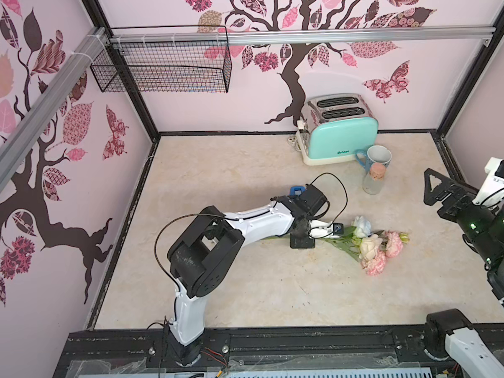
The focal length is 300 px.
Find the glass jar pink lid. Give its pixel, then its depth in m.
(372, 184), 1.036 m
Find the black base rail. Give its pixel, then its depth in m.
(249, 350), 0.764 m
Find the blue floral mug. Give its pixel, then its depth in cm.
(376, 153), 104.8 cm
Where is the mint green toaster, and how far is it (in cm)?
(332, 127), 100.6 cm
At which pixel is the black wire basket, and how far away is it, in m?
(186, 66), 0.806 m
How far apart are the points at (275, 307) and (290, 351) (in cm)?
10.8
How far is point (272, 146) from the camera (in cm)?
120.4
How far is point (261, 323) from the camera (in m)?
0.803
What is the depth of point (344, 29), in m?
0.954
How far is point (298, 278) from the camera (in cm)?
86.8
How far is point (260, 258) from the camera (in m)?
0.909
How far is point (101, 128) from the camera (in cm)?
86.6
